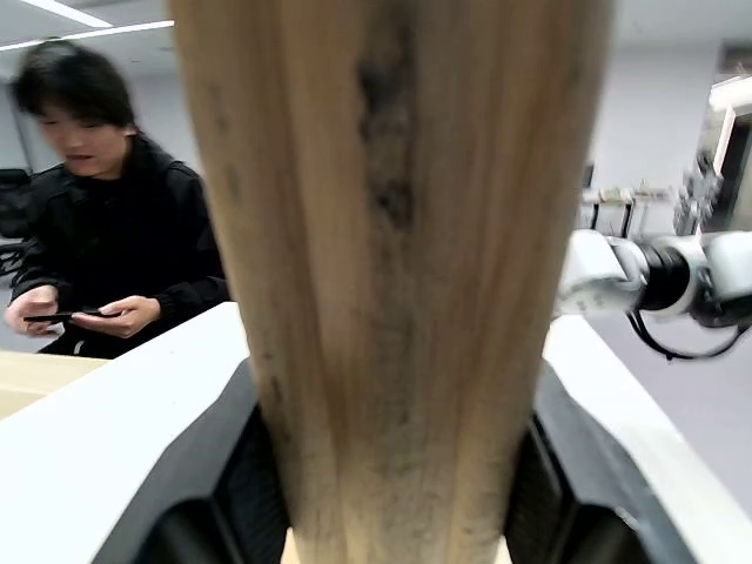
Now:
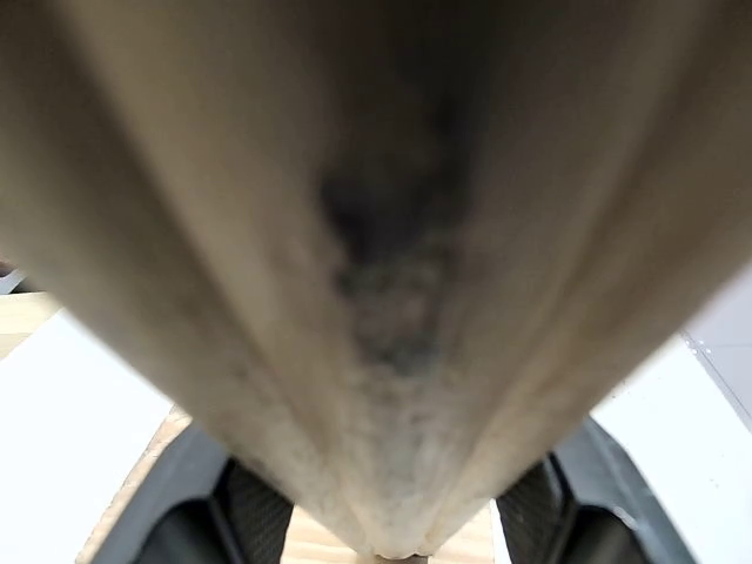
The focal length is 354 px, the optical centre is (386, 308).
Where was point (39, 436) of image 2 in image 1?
[12, 506]
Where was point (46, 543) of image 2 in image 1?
out of view
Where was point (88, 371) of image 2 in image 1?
[85, 443]
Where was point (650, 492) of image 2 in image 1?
on the gripper
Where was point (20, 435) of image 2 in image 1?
out of view
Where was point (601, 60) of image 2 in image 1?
out of view
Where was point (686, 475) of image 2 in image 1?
out of view
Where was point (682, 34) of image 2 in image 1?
out of view
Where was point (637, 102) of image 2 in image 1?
out of view
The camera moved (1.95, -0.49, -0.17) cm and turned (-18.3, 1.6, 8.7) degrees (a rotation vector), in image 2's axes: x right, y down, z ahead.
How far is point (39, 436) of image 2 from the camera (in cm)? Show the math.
Same point in image 1: (12, 506)
Lens distortion: too large to triangulate
Depth ≈ 28.1 cm
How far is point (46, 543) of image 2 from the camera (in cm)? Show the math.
Same point in image 1: out of view, so can't triangulate
Depth ≈ 22.0 cm
